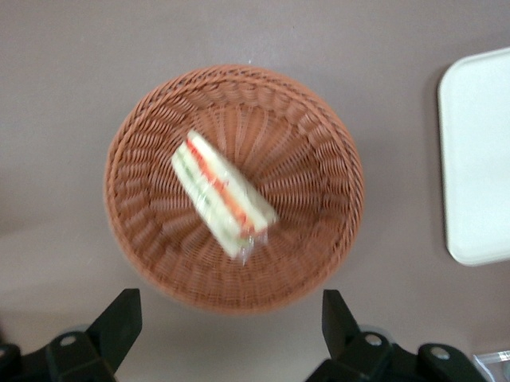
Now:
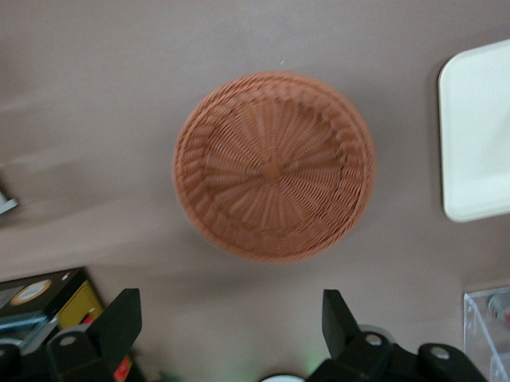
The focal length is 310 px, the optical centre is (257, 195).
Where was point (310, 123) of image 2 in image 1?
[283, 136]
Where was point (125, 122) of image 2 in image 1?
[51, 128]
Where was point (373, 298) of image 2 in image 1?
hidden
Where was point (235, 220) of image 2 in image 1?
[188, 256]
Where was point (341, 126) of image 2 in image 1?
[321, 140]
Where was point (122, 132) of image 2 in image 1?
[47, 140]
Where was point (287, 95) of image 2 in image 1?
[254, 100]
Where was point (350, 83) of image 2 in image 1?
[332, 90]
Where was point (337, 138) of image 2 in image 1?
[317, 156]
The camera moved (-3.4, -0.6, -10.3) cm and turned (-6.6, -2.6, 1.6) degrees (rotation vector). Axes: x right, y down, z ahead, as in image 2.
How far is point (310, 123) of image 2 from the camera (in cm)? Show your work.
Match in image 1: (283, 136)
Lens distortion: small
With the camera's turn undone = (283, 136) rotated by (6.6, 2.6, -1.6) degrees = (296, 97)
Shift in y = 97 - 123 = -26 px
Pixels from centre = 97 - 195 = -98 px
Depth = (focal length * move down - pixels from centre * move ahead) / shift = (310 * (-0.6) - (-98) * (-10.3)) / (-26) = (-186 - 1009.4) / (-26) = -1195.4 / (-26) = 46.0 cm
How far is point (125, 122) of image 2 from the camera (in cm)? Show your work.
Match in image 1: (51, 128)
Lens distortion: small
With the camera's turn undone = (51, 128) rotated by (6.6, 2.6, -1.6) degrees = (63, 98)
Shift in x = 63 - 125 = -62 px
Pixels from centre = 63 - 257 = -194 px
Depth = (focal length * move right - pixels from centre * move ahead) / shift = (310 * (-3.4) - (-194) * (-10.3)) / (-62) = (-1054 - 1998.2) / (-62) = -3052.2 / (-62) = 49.2 cm
